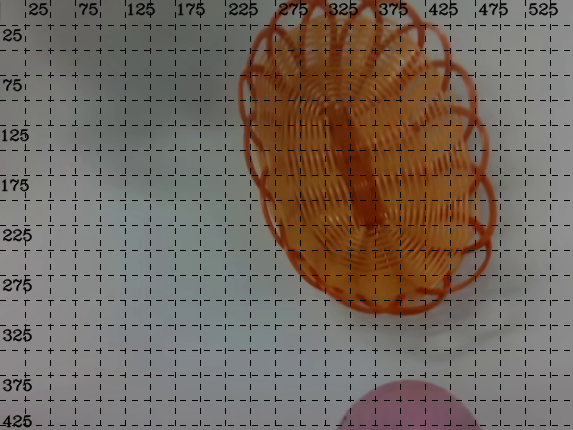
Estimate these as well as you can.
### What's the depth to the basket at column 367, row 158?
The camera is 0.329m from the basket at column 367, row 158.

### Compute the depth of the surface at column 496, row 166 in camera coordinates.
Depth: 0.339m.

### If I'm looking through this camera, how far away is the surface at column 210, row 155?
Roughly 0.334m from the viewpoint.

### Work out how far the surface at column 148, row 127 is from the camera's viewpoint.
0.338m from the camera.

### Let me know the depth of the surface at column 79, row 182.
Maybe 0.327m.

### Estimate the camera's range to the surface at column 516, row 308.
It's roughly 0.316m from the lens.

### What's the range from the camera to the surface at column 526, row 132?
Estimated at 0.345m.

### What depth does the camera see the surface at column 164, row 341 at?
Estimated at 0.304m.

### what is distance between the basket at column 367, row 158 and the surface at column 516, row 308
I'd say 0.117m.

